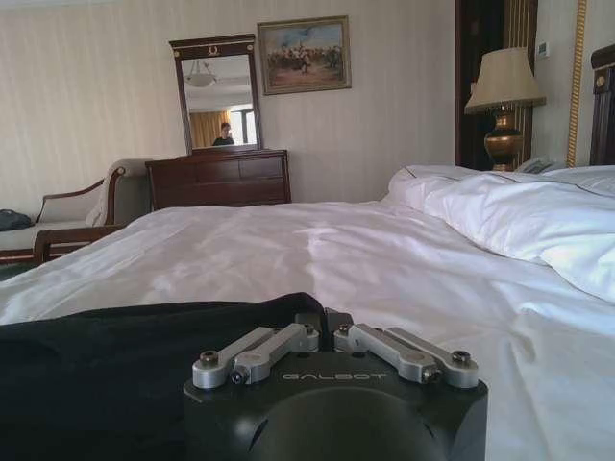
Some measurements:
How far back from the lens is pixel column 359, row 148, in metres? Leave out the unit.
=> 3.53
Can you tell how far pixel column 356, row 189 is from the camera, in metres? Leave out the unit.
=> 3.60
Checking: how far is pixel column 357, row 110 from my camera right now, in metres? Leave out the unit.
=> 3.46
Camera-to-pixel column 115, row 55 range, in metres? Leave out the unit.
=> 3.33
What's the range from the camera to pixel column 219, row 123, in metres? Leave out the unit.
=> 3.43
